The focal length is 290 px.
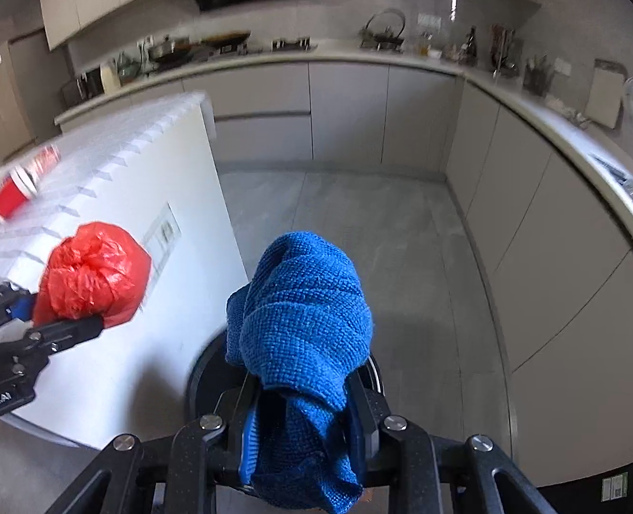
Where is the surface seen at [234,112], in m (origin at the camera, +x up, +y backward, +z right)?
(0.906, -1.599, -0.484)

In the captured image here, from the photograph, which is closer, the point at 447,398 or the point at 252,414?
the point at 252,414

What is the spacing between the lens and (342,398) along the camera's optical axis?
8.5 centimetres

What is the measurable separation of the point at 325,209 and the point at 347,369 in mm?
1553

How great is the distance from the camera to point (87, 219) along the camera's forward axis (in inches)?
11.14

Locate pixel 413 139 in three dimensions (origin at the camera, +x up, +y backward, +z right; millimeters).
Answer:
(730, -1625, 594)

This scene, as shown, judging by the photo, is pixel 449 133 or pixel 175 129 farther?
pixel 449 133

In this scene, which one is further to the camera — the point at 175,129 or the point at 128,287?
the point at 175,129

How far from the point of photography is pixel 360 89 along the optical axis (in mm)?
1441

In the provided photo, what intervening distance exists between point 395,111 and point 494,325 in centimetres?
125.1

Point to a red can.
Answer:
(14, 194)

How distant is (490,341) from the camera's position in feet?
3.42

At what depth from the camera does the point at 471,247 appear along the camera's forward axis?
1.38 meters

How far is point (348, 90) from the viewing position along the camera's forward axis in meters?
1.46

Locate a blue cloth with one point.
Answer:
(302, 316)

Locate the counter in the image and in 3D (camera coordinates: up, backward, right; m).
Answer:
(116, 173), at (0.127, -0.330, -0.275)

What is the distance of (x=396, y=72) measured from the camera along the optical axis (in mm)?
1329

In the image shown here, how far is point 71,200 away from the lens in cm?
27.6

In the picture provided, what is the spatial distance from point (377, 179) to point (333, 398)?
187.0 centimetres

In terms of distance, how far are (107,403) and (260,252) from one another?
1.10 m
